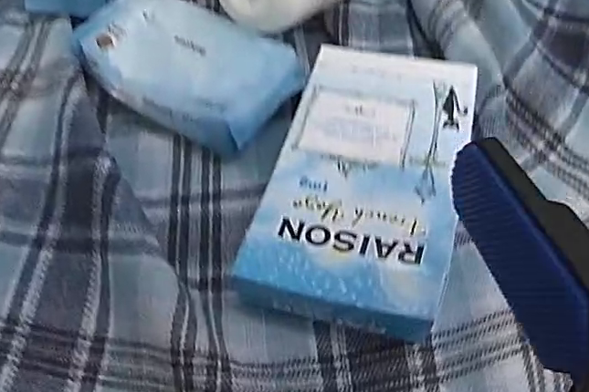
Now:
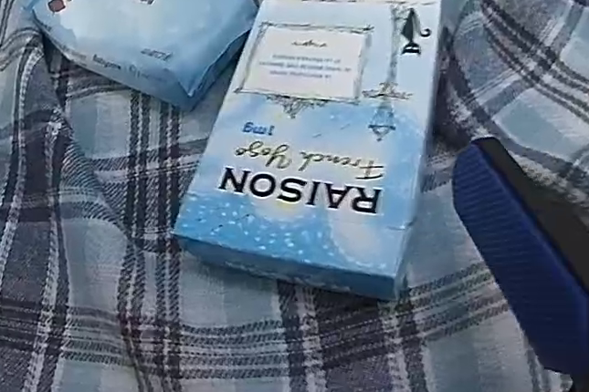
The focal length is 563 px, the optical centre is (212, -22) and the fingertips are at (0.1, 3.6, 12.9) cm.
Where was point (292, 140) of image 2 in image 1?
[345, 197]
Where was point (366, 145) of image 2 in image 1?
[412, 206]
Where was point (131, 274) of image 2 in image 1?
[184, 311]
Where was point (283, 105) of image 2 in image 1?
[336, 164]
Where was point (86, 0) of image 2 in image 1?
[135, 41]
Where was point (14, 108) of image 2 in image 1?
[54, 139]
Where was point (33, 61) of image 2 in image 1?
[77, 95]
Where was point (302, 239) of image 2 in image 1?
[355, 285]
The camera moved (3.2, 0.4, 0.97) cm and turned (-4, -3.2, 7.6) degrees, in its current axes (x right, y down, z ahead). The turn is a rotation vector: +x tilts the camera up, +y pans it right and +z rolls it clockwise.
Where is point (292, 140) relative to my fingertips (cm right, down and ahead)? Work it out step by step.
In image 1: (345, 197)
Lens distortion: too large to triangulate
Depth by eye ≈ 13.6 cm
Right of the camera ≈ 2.0 cm
Down from the camera ≈ 4.1 cm
Offset = (right, down, depth) − fingertips = (2.0, 4.1, 13.6) − (0.1, 3.6, 12.9) = (1.9, 0.5, 0.7) cm
Between the fingers? maybe
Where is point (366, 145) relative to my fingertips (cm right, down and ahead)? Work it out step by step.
In image 1: (412, 206)
Lens distortion: too large to triangulate
Depth by eye ≈ 12.8 cm
Right of the camera ≈ 3.7 cm
Down from the camera ≈ 4.0 cm
Offset = (right, down, depth) − fingertips = (3.7, 4.0, 12.8) − (0.1, 3.6, 12.9) = (3.6, 0.4, -0.1) cm
Between the fingers? maybe
